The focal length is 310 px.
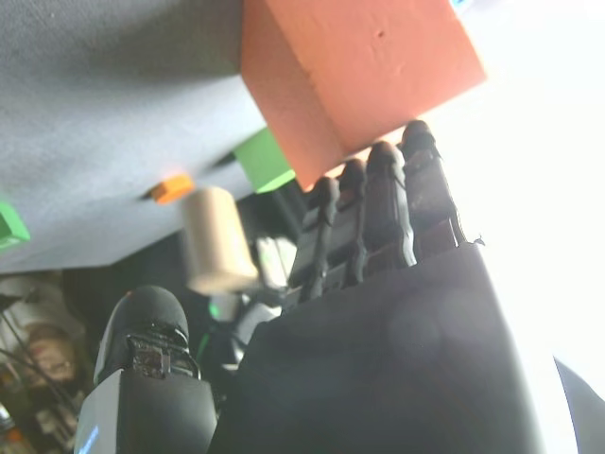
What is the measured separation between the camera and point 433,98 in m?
0.169

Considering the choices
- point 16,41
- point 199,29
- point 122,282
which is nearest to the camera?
point 16,41

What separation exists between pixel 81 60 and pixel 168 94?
0.070 metres

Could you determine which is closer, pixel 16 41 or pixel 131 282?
pixel 16 41

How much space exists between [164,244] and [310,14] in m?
0.737

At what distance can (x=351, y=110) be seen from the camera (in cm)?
15.8

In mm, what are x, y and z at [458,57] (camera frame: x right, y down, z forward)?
(75, -102, 172)

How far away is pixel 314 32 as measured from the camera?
155mm

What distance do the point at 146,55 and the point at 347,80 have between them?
0.112 m

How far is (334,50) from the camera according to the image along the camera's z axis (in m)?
0.157

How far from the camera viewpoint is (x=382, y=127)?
161 mm

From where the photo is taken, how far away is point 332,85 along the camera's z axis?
6.14 inches

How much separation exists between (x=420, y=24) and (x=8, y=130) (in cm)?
23.1

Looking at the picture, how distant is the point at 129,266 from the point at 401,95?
2.597 feet

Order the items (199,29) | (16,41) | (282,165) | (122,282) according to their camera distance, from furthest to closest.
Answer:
(122,282), (282,165), (199,29), (16,41)

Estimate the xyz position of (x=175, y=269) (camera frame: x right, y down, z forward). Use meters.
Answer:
(-0.366, 0.068, 0.769)

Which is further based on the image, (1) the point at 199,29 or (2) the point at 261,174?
(2) the point at 261,174

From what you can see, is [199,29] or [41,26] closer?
[41,26]

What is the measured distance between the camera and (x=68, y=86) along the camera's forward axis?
16.0 cm

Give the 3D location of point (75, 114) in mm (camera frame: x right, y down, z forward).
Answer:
(-149, -76, 184)

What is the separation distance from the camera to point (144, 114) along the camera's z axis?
0.734 ft

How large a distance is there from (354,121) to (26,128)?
0.184 m

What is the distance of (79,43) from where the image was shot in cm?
14.0
